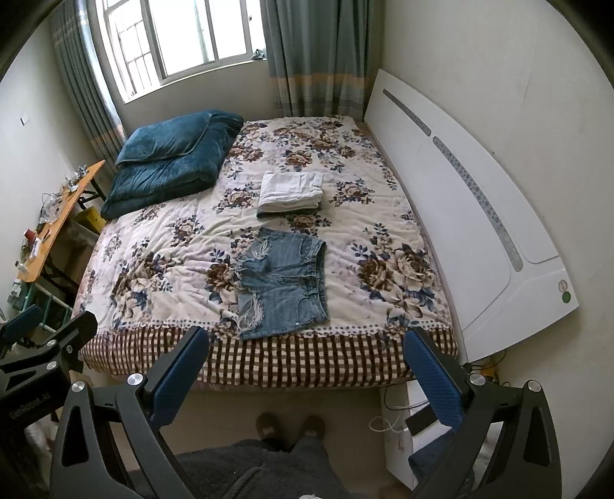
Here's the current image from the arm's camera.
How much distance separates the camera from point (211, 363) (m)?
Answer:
approximately 0.688 m
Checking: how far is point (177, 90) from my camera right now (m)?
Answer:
approximately 1.471 m
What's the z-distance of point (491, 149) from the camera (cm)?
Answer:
approximately 58.5 cm
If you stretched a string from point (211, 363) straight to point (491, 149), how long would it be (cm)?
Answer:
approximately 124.2 cm
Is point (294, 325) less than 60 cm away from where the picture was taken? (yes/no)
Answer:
no
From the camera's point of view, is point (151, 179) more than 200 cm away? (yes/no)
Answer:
no
